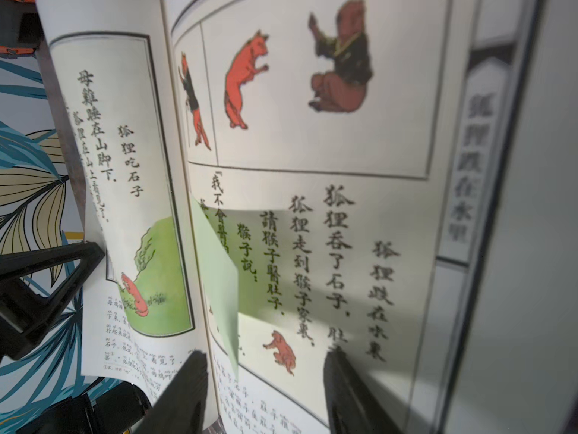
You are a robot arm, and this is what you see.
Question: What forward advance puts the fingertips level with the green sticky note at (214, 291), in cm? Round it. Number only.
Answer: 4

